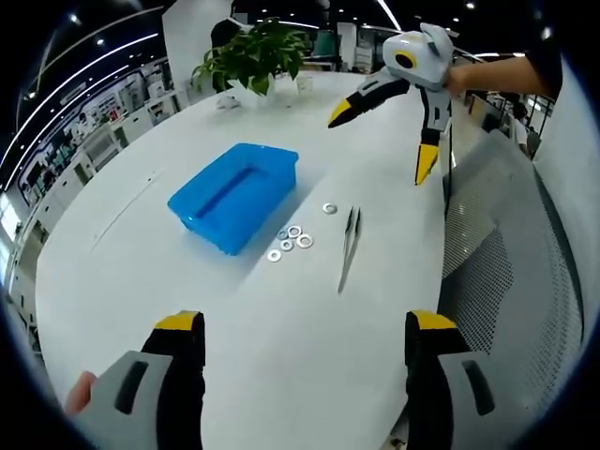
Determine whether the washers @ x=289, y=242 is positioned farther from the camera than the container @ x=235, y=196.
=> no
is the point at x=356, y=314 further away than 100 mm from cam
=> yes
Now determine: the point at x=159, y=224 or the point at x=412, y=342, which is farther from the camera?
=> the point at x=159, y=224
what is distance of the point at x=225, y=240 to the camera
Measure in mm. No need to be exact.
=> 200 mm
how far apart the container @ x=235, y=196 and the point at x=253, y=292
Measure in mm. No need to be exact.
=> 158 mm
